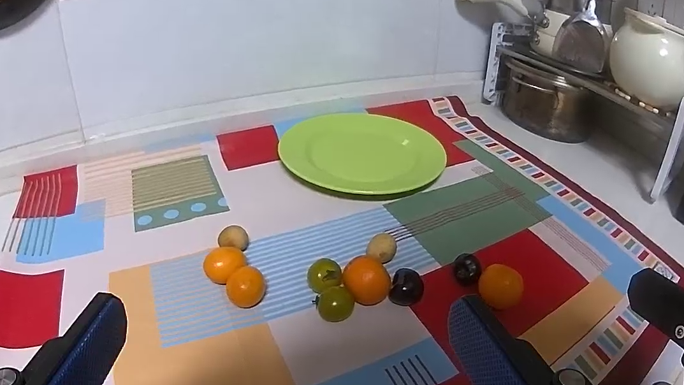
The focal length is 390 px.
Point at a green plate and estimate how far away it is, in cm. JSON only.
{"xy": [357, 153], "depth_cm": 50.8}
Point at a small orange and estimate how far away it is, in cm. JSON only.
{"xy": [364, 275], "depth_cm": 28.7}
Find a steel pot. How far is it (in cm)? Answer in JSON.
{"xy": [545, 104], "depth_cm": 53.6}
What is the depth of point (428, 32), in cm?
59.7
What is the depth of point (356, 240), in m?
0.371
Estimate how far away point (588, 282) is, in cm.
29.2
